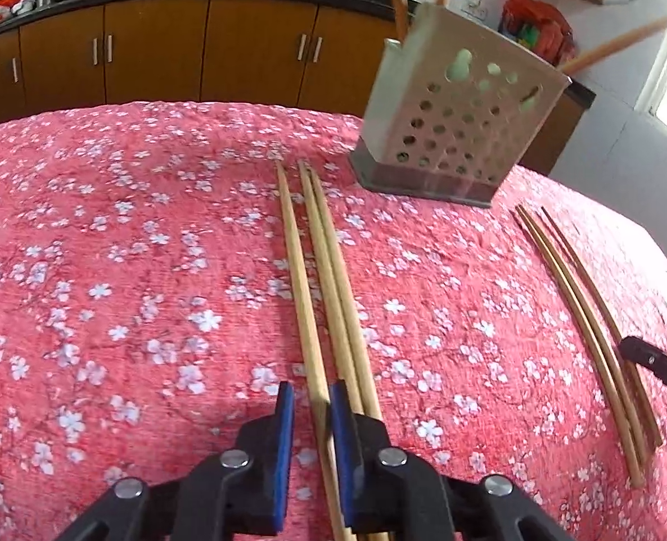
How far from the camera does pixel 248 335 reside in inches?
5.57

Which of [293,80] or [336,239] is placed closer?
[336,239]

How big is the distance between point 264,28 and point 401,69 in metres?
1.12

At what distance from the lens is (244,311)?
149 millimetres

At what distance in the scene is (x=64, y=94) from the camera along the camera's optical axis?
35.09 inches

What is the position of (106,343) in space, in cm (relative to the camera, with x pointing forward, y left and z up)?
(11.9, 9.4, -2.8)

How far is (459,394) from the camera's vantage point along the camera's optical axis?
0.483ft

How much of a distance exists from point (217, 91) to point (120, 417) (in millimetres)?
1314

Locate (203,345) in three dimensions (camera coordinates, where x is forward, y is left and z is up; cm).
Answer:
(13.2, 5.3, -3.0)

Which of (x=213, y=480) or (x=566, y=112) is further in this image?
(x=566, y=112)

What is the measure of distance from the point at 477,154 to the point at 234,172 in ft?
0.59

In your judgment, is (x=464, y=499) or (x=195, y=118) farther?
(x=195, y=118)

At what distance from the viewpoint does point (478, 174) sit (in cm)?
25.7

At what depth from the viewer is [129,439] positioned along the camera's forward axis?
9.7 cm

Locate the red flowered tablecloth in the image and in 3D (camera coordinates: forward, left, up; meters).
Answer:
[89, 307], at (0.127, 0.110, -0.014)

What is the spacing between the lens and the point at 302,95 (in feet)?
4.04

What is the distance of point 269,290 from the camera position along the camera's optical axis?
0.527 ft

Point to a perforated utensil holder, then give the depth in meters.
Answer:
[455, 127], 0.218 meters

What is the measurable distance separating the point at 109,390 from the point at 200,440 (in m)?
0.04
